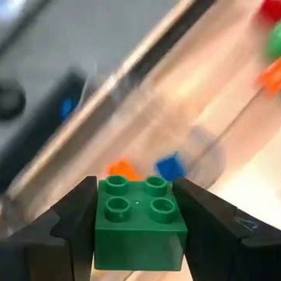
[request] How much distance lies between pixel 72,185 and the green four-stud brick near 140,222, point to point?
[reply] 30.2 cm
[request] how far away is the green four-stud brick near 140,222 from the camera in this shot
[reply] 8.5 cm
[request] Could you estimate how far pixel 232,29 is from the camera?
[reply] 37.5 cm
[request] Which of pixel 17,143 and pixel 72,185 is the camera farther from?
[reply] pixel 17,143
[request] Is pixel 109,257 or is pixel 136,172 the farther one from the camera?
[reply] pixel 136,172
